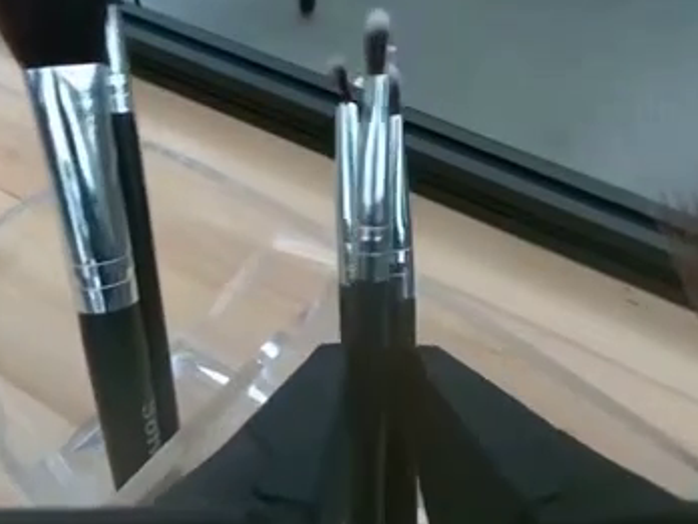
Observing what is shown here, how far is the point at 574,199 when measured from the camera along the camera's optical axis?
23.5 centimetres

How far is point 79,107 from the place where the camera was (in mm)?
117

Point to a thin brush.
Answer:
(372,241)

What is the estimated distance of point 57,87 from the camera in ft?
0.378

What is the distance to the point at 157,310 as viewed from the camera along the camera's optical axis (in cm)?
13.7

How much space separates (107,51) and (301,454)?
0.089m

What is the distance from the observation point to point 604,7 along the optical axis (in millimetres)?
2049

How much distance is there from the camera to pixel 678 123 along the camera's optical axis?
1727mm

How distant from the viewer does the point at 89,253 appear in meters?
0.124

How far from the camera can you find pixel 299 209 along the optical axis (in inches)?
9.41

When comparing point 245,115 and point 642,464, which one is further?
point 245,115

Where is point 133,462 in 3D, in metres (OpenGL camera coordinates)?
(-0.046, -0.043, -0.137)

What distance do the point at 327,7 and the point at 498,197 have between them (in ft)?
6.001

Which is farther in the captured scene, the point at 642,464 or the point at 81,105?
the point at 642,464

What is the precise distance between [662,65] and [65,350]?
2.034 meters

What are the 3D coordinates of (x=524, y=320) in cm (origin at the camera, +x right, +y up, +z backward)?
(5.8, -1.9, -21.8)

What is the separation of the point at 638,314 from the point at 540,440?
17.0cm

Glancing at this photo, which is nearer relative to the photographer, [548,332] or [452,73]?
[548,332]
